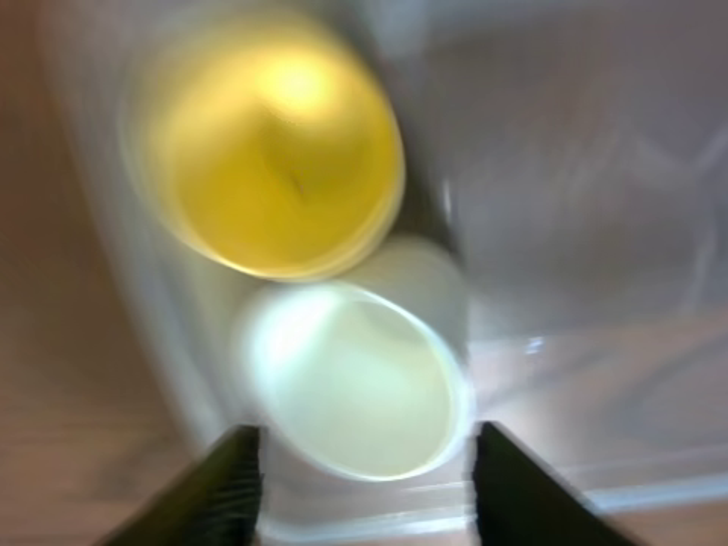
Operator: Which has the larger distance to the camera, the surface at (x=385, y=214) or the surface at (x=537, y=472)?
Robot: The surface at (x=385, y=214).
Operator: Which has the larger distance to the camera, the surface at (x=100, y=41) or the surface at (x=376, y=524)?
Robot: The surface at (x=376, y=524).
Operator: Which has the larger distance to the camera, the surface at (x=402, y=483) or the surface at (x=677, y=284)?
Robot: The surface at (x=402, y=483).
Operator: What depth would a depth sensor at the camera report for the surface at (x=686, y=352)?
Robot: 250mm.
